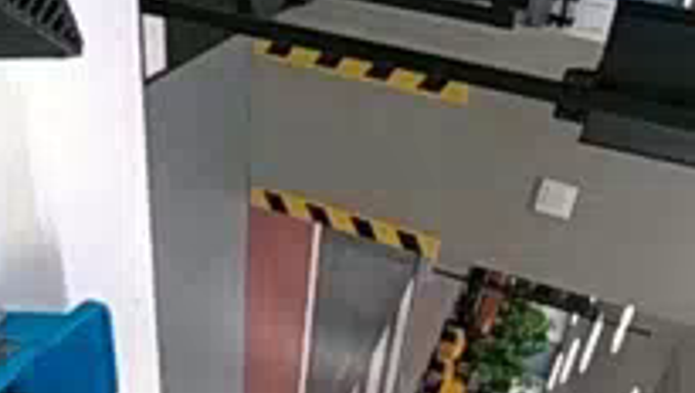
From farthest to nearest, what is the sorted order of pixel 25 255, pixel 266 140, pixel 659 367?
pixel 659 367 > pixel 266 140 > pixel 25 255

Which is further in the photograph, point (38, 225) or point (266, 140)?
point (266, 140)

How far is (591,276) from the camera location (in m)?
2.606

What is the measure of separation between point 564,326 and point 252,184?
9420mm

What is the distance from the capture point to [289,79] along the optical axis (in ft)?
8.852

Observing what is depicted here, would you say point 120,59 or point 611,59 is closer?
point 120,59

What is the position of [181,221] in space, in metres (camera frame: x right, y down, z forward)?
(-0.569, 0.092, 2.523)

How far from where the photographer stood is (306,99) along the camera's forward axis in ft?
8.890

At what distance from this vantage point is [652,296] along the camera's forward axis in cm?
255.0

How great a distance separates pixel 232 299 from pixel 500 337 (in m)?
8.736

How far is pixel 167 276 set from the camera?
2.514 m

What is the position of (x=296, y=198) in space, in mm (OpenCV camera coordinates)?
(-199, 13, 2901)

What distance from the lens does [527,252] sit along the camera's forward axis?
8.699 feet

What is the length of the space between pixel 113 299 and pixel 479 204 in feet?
6.649

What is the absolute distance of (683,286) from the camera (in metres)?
2.500

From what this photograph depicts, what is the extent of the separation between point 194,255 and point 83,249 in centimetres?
203.5

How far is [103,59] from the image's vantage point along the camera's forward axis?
0.642 meters

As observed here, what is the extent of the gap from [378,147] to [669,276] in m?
1.109

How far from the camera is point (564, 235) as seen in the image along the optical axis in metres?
2.576

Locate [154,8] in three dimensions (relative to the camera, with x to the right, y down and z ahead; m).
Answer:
(-0.479, -0.463, 1.870)

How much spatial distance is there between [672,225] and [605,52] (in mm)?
1029

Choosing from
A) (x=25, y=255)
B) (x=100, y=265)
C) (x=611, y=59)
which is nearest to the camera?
(x=25, y=255)
